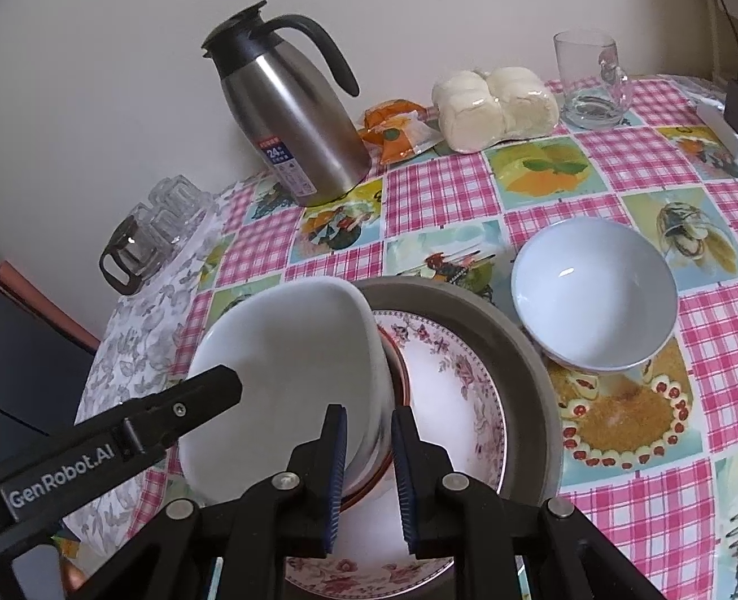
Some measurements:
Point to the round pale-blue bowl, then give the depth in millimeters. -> (594, 293), 211 mm
